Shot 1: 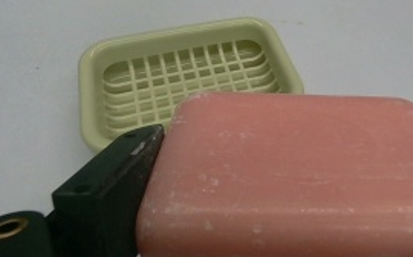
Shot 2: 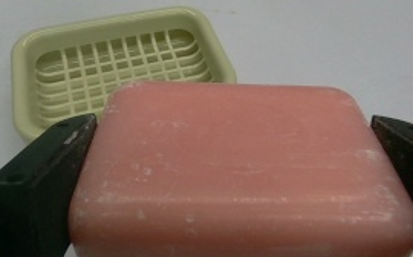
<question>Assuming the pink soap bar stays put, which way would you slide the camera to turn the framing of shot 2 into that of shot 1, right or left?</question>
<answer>left</answer>
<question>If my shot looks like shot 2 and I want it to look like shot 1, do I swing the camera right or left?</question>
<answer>left</answer>
